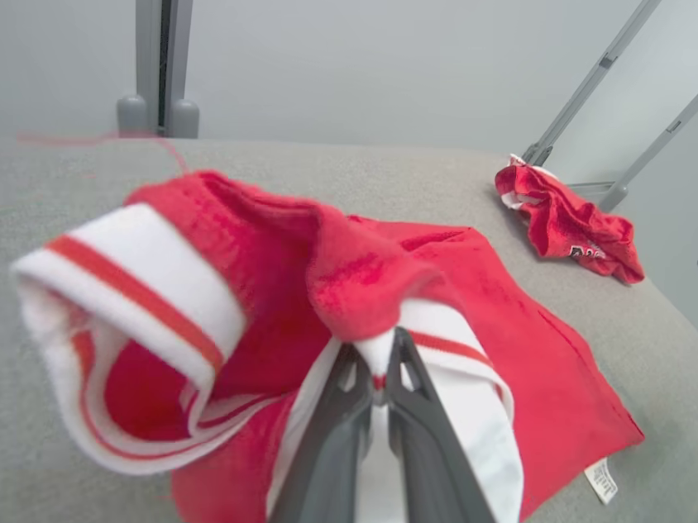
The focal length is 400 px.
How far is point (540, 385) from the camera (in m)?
0.30
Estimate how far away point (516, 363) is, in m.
0.30
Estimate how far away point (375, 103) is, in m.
0.79
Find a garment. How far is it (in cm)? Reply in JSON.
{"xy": [572, 231], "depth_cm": 43.6}
